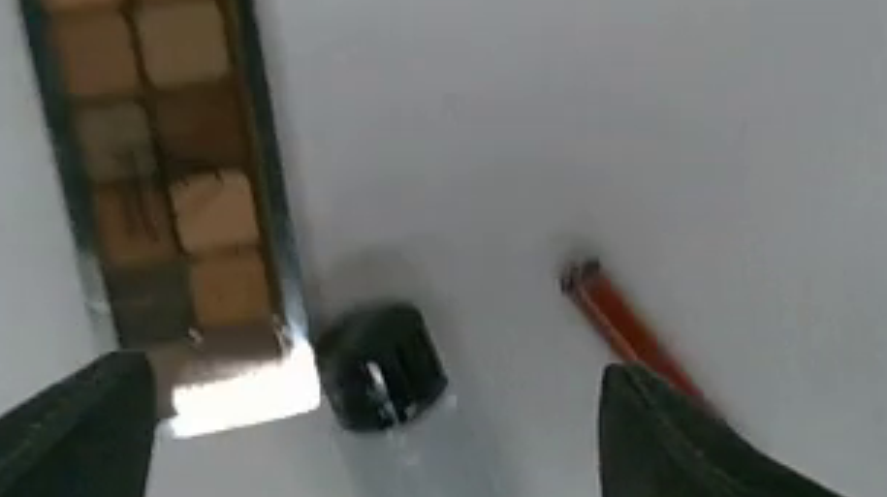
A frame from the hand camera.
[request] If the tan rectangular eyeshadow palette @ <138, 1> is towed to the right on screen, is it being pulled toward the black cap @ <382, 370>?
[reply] yes
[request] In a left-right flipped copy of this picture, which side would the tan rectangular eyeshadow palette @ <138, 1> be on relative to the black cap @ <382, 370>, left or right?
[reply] right
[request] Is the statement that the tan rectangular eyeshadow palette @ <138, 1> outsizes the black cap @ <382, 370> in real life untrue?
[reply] no
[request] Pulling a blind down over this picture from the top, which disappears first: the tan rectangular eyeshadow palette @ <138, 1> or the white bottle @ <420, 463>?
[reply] the tan rectangular eyeshadow palette
